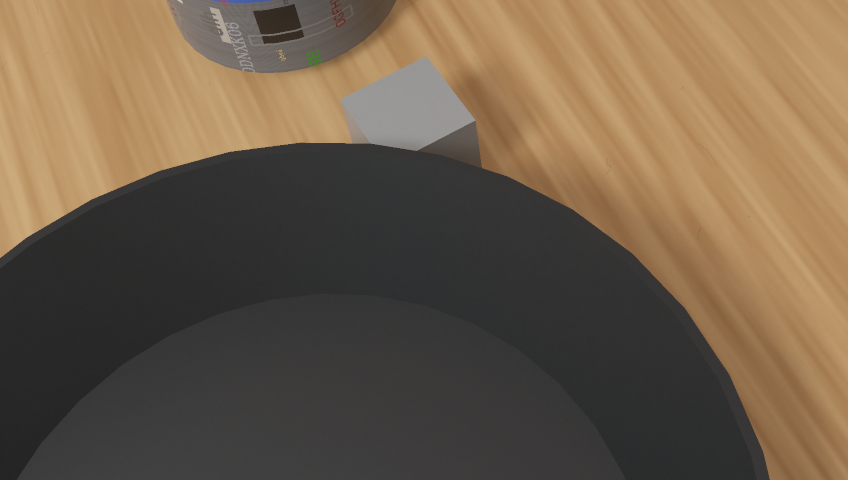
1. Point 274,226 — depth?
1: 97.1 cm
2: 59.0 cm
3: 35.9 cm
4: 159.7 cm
3
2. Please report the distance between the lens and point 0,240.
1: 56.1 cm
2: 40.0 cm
2
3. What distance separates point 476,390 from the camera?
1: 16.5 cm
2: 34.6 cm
2
